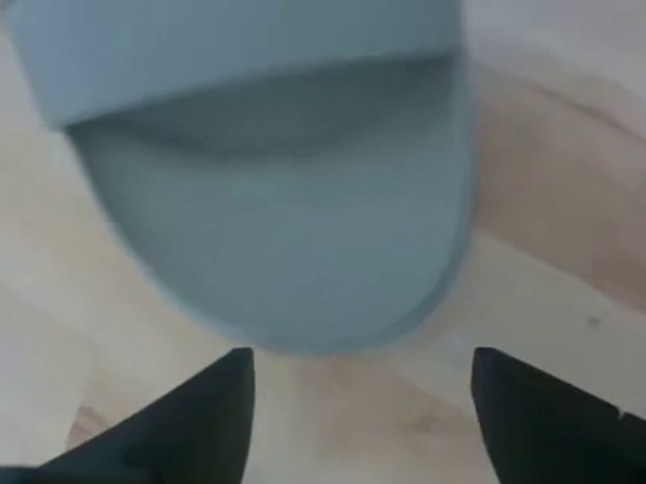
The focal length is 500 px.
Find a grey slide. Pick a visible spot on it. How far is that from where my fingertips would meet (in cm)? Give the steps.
Where the fingertips would meet: pixel (367, 366), depth: about 10.9 cm
Grey slide: pixel (262, 117), depth: about 12.0 cm
Forward = object depth - fingertip depth = 12.0 - 10.9 = 1.1 cm
Right of the fingertips: about -2.4 cm
Down from the fingertips: about -5.8 cm
Straight-line distance = sqrt(forward^2 + right^2 + down^2) = sqrt(1.1^2 + (-2.4)^2 + (-5.8)^2) = 6.4 cm
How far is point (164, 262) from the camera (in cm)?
12.9
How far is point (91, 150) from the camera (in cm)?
12.2
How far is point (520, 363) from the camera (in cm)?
9.6
